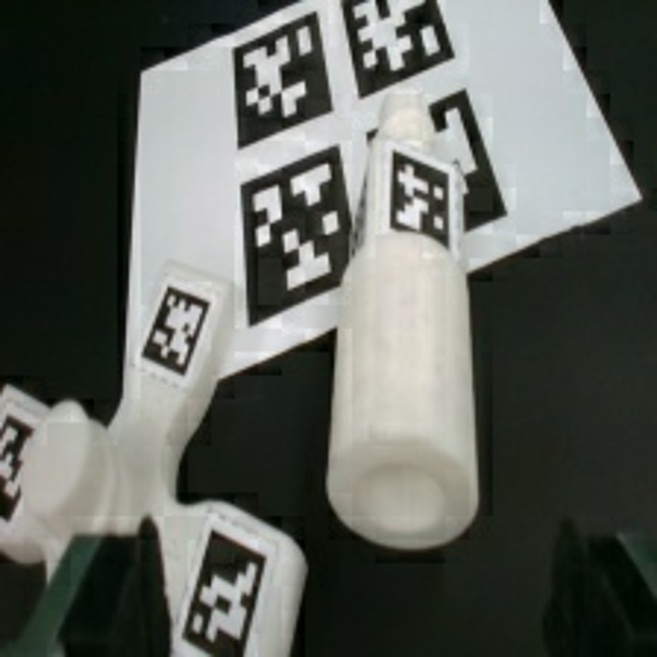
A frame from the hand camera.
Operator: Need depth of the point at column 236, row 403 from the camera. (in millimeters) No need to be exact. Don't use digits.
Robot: one hundred seventy-seven millimetres
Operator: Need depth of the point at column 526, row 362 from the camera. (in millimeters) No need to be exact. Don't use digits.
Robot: one hundred sixty-five millimetres
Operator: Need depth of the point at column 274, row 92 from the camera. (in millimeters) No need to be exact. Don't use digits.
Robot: two hundred thirty-six millimetres
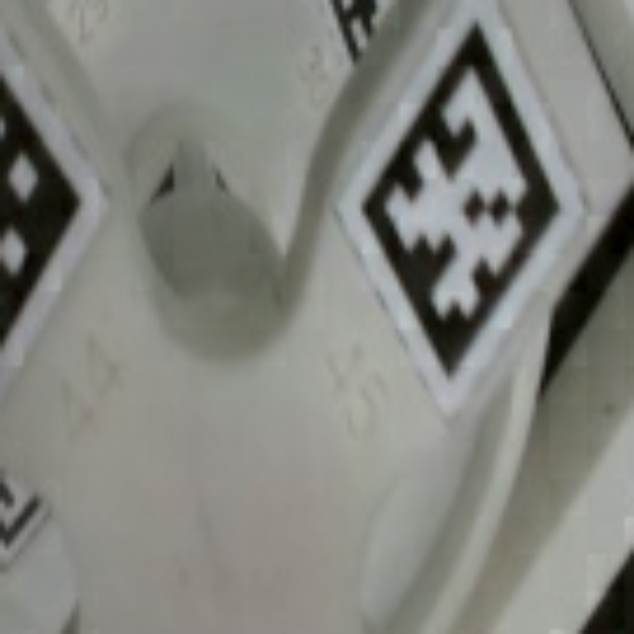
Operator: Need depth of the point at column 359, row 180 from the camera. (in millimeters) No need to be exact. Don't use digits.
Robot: ninety-eight millimetres
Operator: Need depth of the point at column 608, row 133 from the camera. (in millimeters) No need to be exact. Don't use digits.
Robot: one hundred three millimetres
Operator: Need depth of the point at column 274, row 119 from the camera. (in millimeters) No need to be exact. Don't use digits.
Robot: two hundred five millimetres
